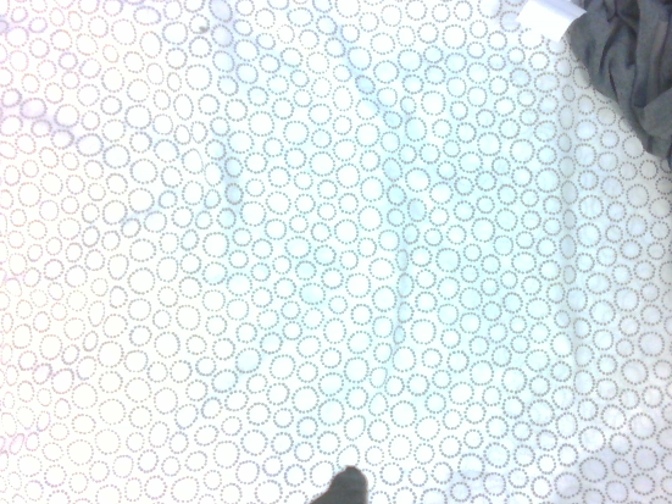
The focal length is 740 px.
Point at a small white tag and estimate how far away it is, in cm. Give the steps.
Pixel: (550, 12)
Opposite edges: (525, 2), (569, 25)
Size in the image = √((569 - 525)² + (25 - 2)²) = 50 px
True size ≈ 3.5 cm
Distance from the camera = focal length × true size / size in the image = 740 × 3.5 / 50 = 51.8 cm
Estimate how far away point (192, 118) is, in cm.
51.4
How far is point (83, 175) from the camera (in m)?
0.515
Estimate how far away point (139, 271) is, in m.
0.514
